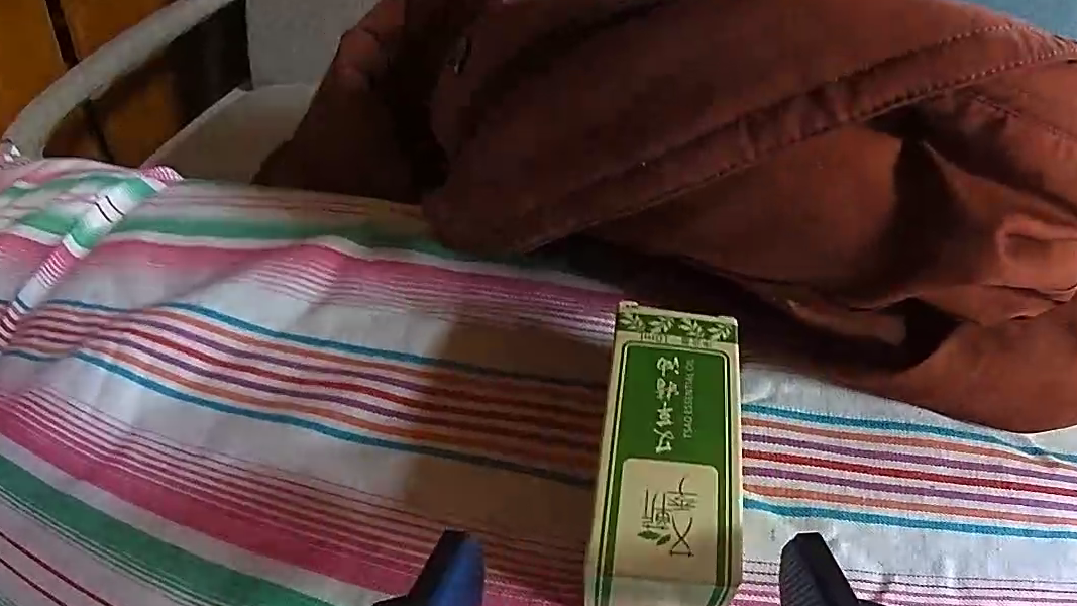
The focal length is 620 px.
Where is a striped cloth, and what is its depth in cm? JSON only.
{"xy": [191, 424], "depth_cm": 15.9}
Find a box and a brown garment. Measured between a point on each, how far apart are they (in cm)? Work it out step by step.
Box: at (668, 506), depth: about 12.3 cm
Brown garment: at (903, 169), depth: about 12.5 cm
Gap in the image plane: about 9.1 cm
Depth gap = 12.5 - 12.3 = 0.2 cm
Distance = sqrt(gap in the image plane^2 + depth gap^2) = sqrt(9.1^2 + 0.2^2) = 9.1 cm
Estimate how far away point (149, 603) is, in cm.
12.4
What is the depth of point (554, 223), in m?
0.15
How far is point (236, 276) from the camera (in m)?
0.19
